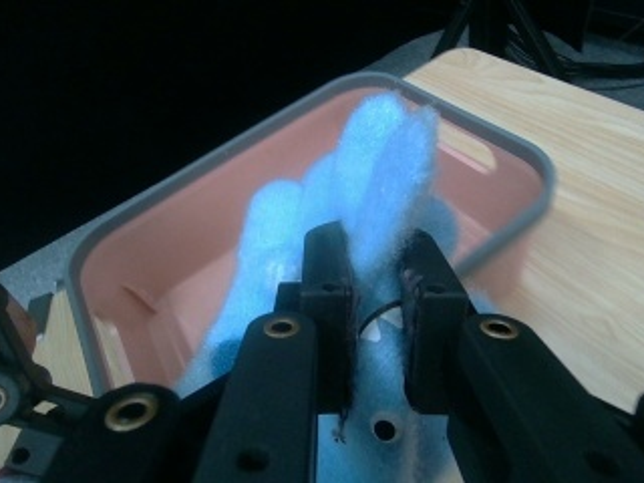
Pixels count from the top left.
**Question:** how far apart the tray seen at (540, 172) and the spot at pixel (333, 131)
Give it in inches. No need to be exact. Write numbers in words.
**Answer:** Seven inches.

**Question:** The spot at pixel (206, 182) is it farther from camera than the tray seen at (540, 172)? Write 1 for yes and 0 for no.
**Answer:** 1

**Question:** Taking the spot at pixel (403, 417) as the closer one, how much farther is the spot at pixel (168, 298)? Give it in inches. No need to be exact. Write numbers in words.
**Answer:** Eleven inches.

